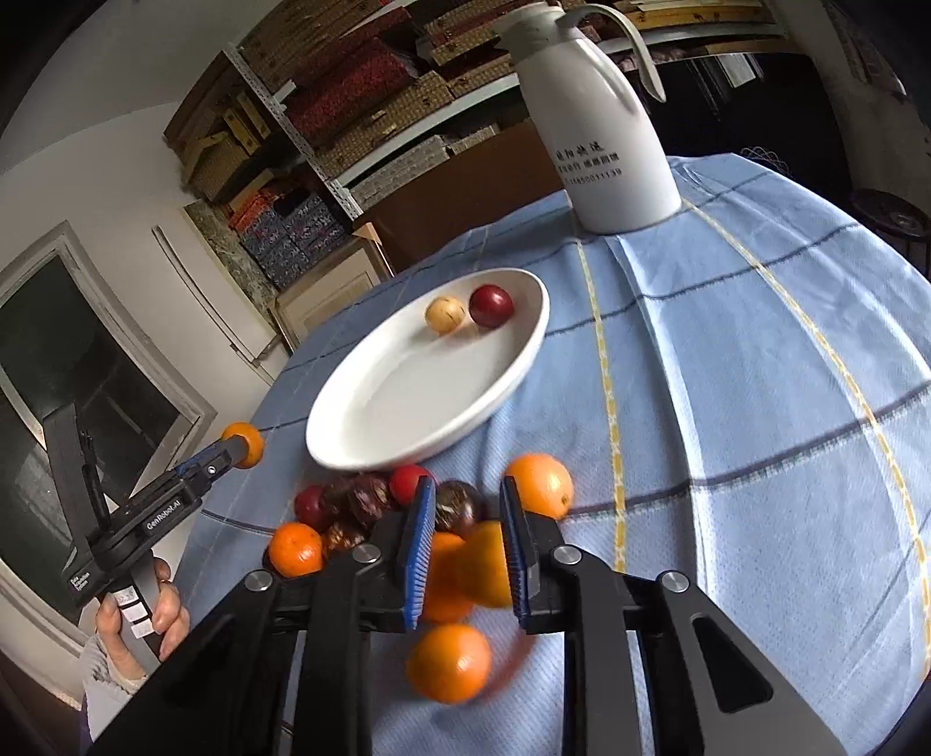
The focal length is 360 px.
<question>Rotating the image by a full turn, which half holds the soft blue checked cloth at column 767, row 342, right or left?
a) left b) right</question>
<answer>b) right</answer>
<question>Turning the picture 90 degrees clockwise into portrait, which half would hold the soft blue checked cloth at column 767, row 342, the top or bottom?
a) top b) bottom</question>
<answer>b) bottom</answer>
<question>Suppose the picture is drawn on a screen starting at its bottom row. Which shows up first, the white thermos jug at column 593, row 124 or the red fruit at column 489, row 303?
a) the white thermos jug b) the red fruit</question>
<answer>b) the red fruit</answer>
